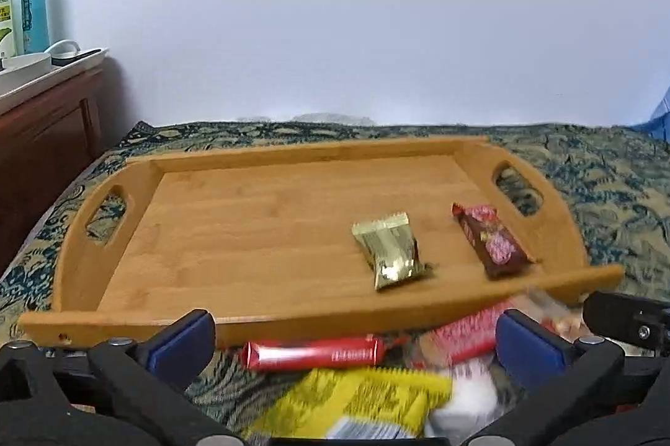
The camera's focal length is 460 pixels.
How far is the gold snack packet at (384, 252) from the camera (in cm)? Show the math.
Actual size ≈ 3.6 cm
Opposite edges: (367, 259), (416, 241)
Apparent size = sqrt((416 - 367)^2 + (259 - 241)^2) = 52 px
Distance from the camera = focal length * actual size / apparent size = 460 * 3.6 / 52 = 31.8 cm
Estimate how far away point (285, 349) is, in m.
0.21
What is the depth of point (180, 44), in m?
0.63
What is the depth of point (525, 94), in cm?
69.7
